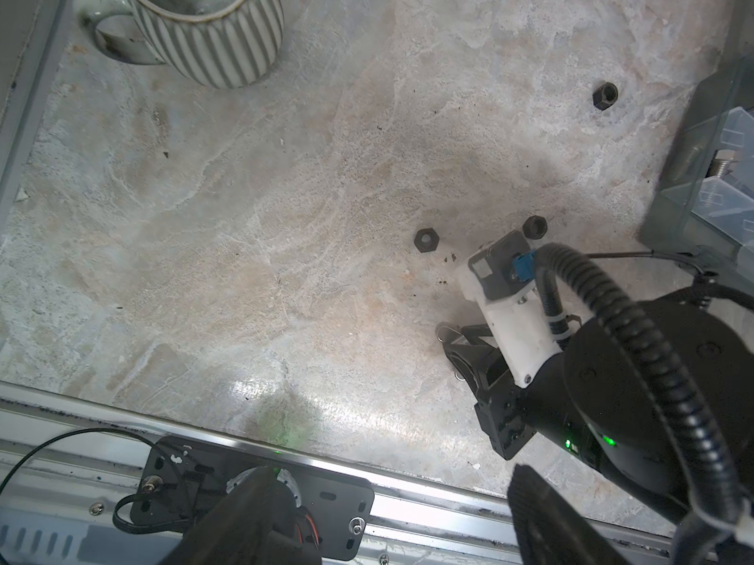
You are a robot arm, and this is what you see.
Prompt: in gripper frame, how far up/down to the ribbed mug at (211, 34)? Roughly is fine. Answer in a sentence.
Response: The up/down offset of the ribbed mug at (211, 34) from the tool axis, in the tool frame, is 14 cm up.

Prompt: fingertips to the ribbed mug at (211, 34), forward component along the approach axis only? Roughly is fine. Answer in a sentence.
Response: Ignoring sideways offset, the ribbed mug at (211, 34) is ahead of the fingertips along the gripper's pointing direction by 19 cm.

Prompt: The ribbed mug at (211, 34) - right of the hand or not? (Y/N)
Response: N

